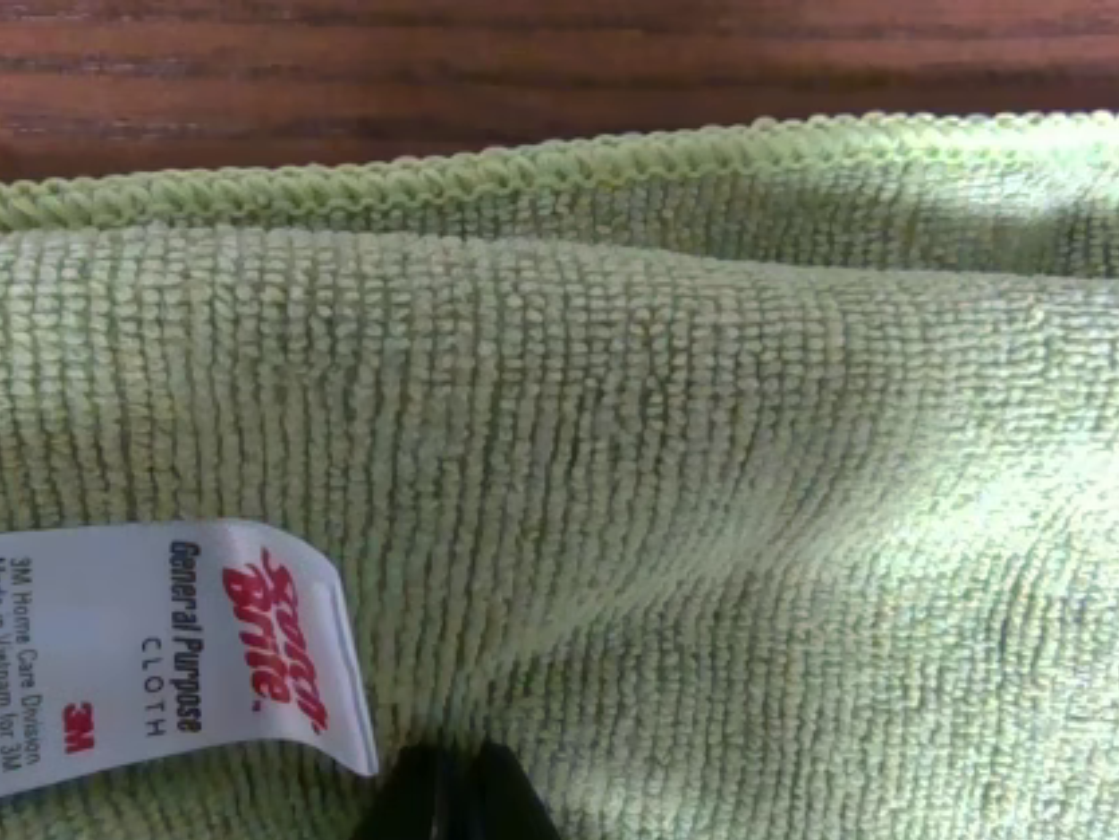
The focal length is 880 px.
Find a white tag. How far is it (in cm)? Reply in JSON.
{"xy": [105, 645], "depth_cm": 8.0}
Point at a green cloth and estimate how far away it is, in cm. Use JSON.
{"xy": [768, 425], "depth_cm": 8.2}
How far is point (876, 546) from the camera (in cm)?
9.2
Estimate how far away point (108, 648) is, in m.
0.080
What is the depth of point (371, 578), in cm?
8.3
